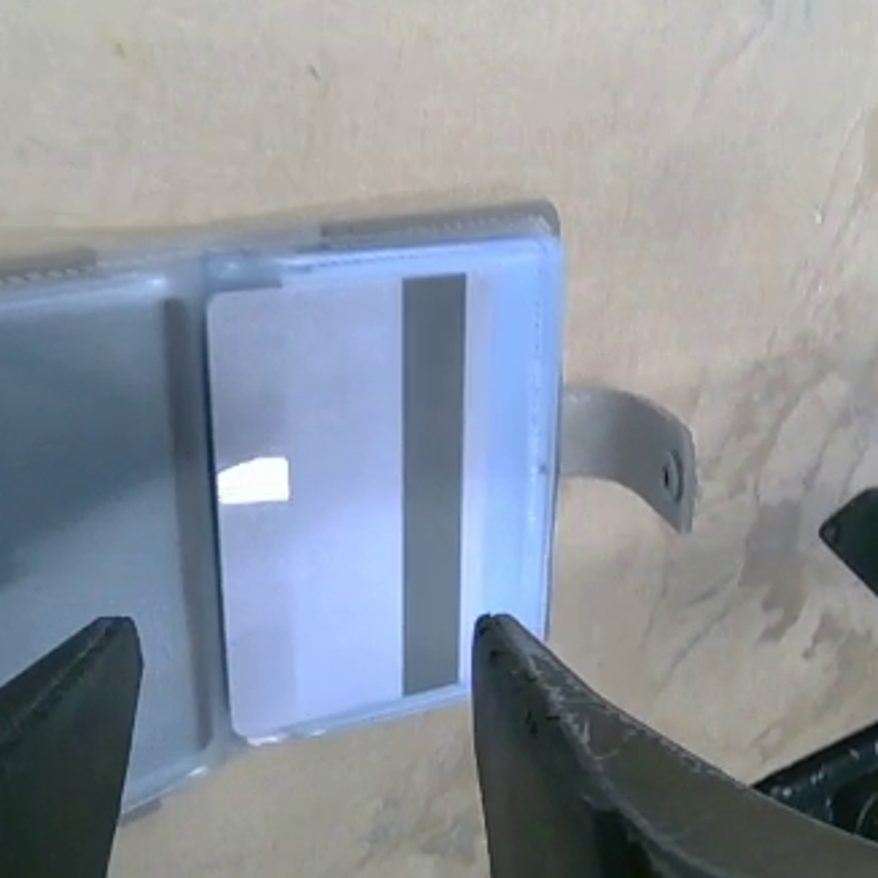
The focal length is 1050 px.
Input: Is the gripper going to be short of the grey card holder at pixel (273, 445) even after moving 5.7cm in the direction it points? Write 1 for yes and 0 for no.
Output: 0
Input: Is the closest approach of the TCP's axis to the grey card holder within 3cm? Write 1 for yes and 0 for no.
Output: 1
